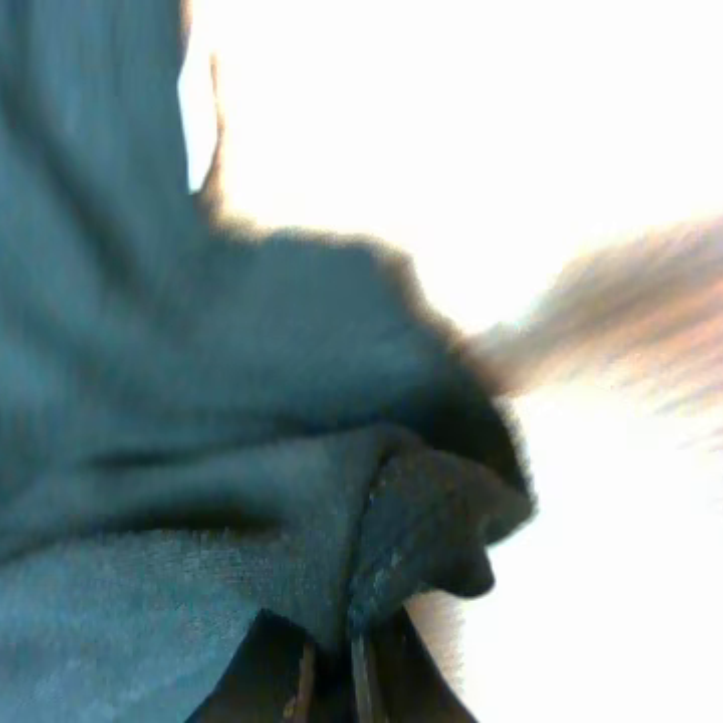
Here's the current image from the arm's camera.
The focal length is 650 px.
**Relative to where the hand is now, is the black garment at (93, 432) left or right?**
left

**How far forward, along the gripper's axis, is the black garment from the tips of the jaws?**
6.7 centimeters

